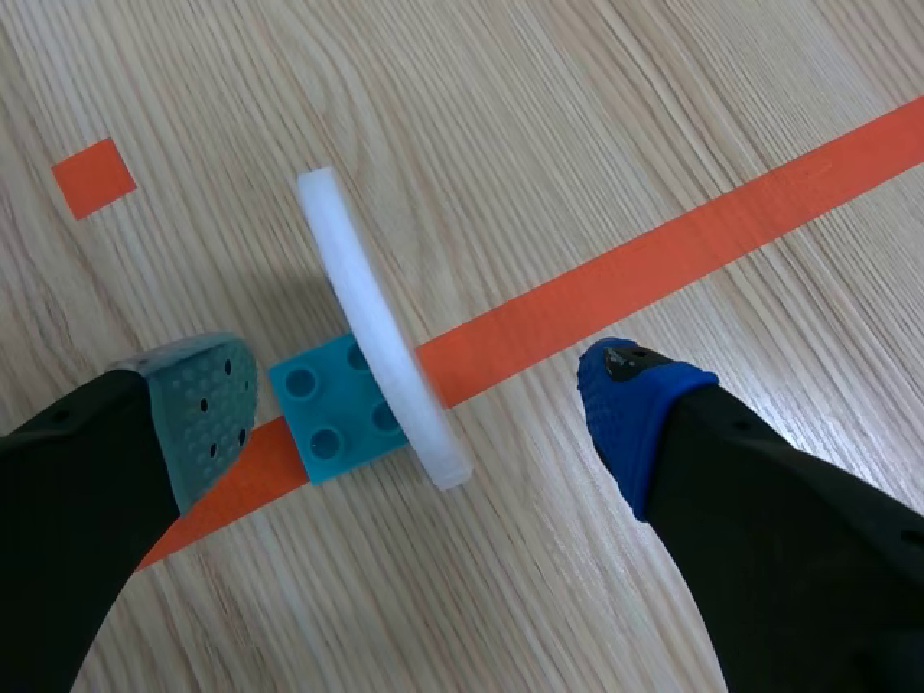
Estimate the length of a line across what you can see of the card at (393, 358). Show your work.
Actual size ≈ 5.6 cm
Edges: (305, 171), (453, 486)
Apparent size = √((453 - 305)² + (486 - 171)²) = 348 px
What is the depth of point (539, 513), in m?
0.158
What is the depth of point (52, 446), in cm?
7.6
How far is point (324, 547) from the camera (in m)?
0.154
